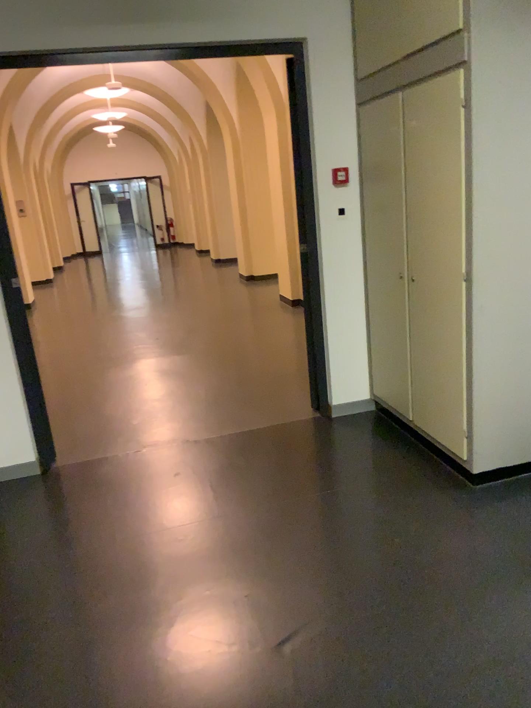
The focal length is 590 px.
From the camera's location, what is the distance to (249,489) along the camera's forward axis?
2.97m

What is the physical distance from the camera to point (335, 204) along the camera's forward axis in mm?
3484

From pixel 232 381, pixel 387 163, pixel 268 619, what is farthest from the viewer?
pixel 232 381

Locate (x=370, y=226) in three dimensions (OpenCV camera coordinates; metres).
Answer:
(0.60, -0.68, 3.32)

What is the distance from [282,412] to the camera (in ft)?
13.0

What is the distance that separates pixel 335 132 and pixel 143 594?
2.57 metres

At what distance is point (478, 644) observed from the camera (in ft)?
6.09

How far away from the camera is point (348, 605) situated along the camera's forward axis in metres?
2.07

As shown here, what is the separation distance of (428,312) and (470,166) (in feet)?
2.36

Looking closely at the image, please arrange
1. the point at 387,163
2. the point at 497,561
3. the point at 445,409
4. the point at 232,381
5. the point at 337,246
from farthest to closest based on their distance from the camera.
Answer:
the point at 232,381, the point at 337,246, the point at 387,163, the point at 445,409, the point at 497,561

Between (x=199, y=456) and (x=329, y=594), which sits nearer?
(x=329, y=594)

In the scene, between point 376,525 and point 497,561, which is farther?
point 376,525

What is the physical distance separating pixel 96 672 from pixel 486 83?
2571mm

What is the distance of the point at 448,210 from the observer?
2.54 meters

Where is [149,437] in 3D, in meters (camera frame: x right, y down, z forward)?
(-0.74, 0.58, 3.75)

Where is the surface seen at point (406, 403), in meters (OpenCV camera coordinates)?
(0.78, 0.32, 3.22)

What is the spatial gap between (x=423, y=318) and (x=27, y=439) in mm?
2284

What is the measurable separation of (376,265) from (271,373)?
169 cm

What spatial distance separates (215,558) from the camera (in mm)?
2422

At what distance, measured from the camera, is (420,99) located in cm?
265

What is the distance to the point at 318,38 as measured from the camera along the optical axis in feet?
10.5

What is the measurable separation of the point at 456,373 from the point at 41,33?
262cm

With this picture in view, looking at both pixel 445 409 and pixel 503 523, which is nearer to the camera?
pixel 503 523
